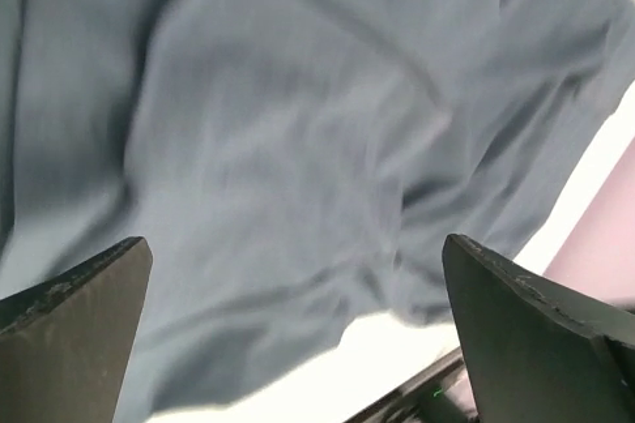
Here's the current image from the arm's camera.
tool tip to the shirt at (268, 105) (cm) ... 7.1
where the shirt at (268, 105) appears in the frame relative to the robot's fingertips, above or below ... above
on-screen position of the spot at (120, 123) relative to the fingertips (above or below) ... above
